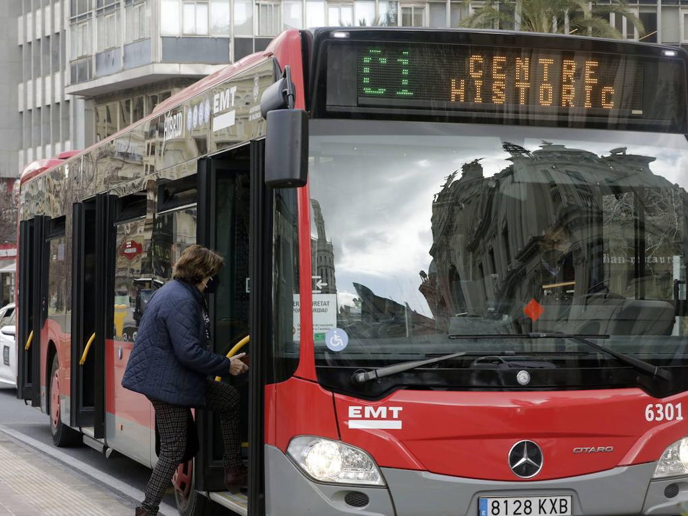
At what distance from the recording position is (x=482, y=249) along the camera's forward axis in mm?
6468

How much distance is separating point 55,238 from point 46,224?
23.5 inches

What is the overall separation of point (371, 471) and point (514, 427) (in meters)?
0.72

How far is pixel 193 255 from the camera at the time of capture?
24.6 ft

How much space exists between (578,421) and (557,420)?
0.36 ft

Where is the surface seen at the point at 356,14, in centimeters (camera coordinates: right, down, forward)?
(44, -893, 4817)

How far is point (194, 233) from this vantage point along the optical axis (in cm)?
821

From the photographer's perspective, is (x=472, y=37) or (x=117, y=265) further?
(x=117, y=265)

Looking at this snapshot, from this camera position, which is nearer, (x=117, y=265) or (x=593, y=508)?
(x=593, y=508)

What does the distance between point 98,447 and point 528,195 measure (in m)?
5.96

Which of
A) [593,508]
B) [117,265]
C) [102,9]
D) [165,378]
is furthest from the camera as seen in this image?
[102,9]

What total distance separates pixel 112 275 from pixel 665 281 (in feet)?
17.3

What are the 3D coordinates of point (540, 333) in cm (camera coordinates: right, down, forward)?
(96, 37, 643)

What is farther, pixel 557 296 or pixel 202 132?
pixel 202 132

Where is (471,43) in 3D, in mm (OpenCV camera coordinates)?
(645, -1085, 6667)

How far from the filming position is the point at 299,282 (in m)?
6.49

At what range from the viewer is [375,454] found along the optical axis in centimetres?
628

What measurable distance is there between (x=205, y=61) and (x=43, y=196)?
34.9 metres

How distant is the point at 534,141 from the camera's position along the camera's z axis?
670 cm

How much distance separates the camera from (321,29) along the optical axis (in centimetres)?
667

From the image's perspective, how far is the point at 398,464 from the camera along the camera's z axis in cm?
629

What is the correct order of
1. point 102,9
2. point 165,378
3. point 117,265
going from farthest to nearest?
point 102,9 → point 117,265 → point 165,378

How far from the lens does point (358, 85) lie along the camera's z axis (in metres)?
6.61
